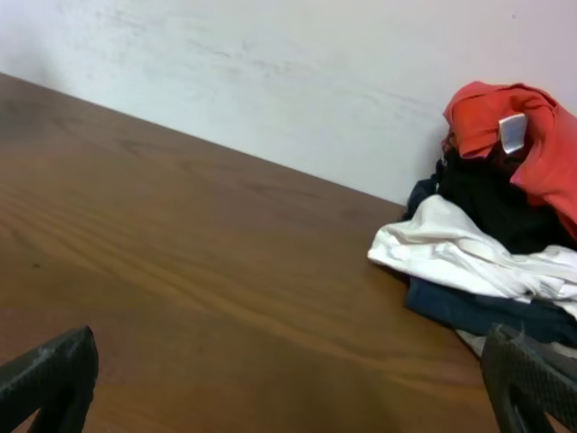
Question: Order the point at [486, 52] and the point at [523, 224] by distance to the camera: which is closest?
Answer: point at [523, 224]

Question: Checking: how far is the point at [191, 253] from my camera right now, in centimeters? Just the number.
Answer: 39.5

Question: Could you work out the distance between the point at [523, 224] and the point at [549, 255], in centimeters? Just the number.
Answer: 4.0

Question: What depth does the camera see the point at [393, 315] at, in centimeters? Just the number.
Answer: 39.0

